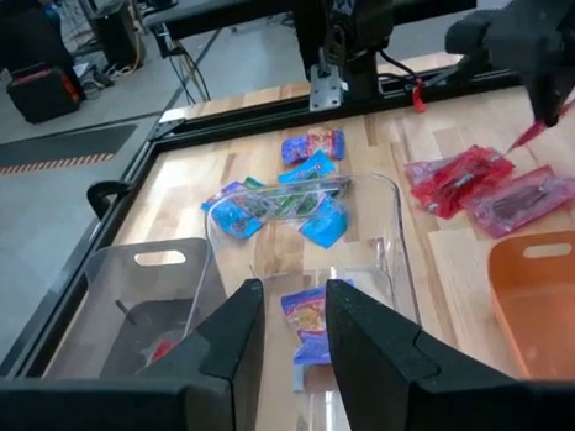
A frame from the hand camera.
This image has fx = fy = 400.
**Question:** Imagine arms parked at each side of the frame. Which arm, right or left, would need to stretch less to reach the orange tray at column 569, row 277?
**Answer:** right

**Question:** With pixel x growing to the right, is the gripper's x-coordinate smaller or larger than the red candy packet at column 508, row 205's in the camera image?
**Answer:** smaller

